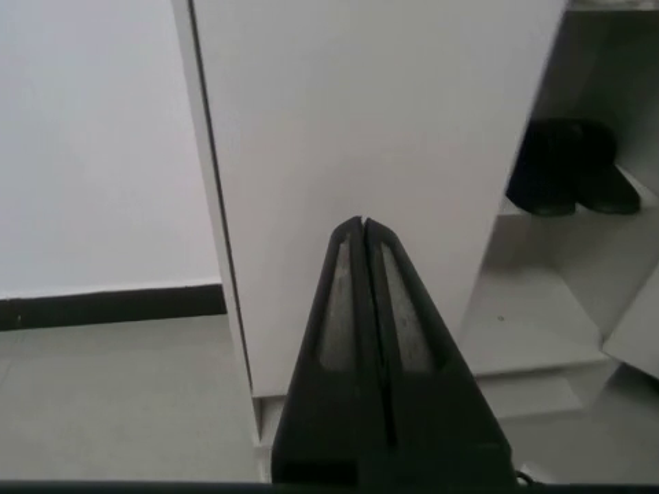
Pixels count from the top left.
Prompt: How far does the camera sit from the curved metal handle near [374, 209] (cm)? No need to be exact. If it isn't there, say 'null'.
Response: null

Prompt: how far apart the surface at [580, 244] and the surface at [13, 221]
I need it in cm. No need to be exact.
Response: 79 centimetres

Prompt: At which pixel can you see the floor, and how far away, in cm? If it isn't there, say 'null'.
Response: [52, 398], 64 centimetres

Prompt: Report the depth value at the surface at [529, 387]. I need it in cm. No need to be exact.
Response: 67 centimetres

